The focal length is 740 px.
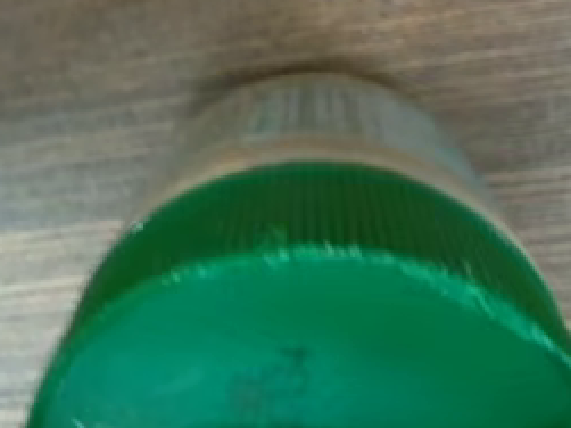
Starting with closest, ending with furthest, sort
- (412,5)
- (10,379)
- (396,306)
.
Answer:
(396,306) → (412,5) → (10,379)

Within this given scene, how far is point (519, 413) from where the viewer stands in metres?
0.07

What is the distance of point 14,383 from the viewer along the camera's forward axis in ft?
0.58

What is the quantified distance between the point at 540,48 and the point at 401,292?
0.09 metres

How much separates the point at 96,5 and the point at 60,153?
0.03m

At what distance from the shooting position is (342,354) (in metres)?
0.07

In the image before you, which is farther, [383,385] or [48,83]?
[48,83]

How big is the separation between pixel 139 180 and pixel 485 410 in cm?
10.2

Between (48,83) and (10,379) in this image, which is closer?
(48,83)

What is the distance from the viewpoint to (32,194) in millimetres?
159

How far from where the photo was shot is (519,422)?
0.07m

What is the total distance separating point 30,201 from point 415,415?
11.3 centimetres

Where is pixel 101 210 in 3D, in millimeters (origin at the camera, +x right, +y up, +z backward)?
(-41, 1, -160)

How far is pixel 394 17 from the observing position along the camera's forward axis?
0.14m

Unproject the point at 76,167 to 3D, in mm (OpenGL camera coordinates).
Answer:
(-46, 10, -157)

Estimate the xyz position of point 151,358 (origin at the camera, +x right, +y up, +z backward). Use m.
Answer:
(-0.013, -0.014, -0.072)

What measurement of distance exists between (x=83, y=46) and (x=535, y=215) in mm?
99

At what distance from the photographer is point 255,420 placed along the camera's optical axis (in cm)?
7.5

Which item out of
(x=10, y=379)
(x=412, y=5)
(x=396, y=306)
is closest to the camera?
(x=396, y=306)

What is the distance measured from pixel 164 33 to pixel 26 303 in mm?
73

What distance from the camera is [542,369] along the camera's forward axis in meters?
0.07

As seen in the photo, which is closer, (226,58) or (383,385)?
(383,385)

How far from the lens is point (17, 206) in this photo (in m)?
0.16
